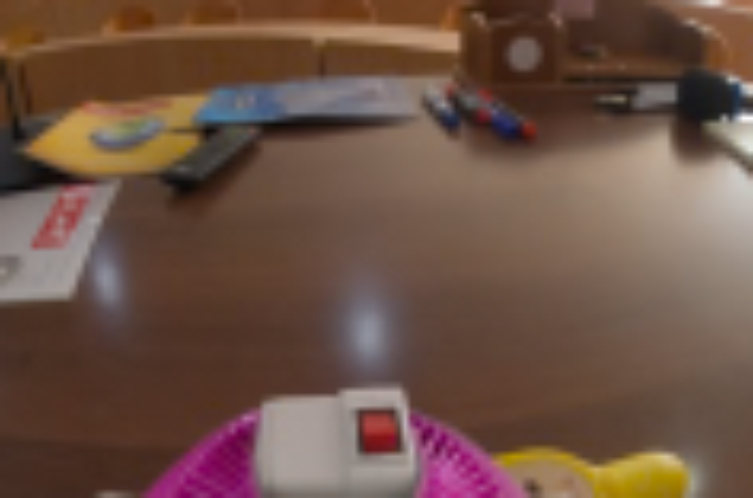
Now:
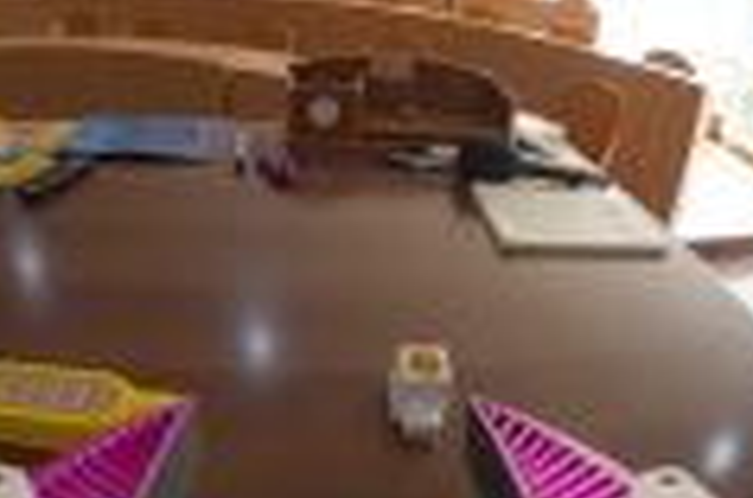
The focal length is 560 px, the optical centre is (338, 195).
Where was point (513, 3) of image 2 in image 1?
out of view
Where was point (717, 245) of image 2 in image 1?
out of view
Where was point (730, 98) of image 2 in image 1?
out of view
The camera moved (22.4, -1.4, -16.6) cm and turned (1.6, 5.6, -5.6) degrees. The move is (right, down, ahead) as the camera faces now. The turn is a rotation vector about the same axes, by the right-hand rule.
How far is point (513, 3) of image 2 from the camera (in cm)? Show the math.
In image 1: out of view, so can't triangulate
Depth ≈ 387.8 cm
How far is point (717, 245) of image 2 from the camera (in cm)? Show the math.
In image 1: out of view, so can't triangulate
Depth ≈ 261.2 cm
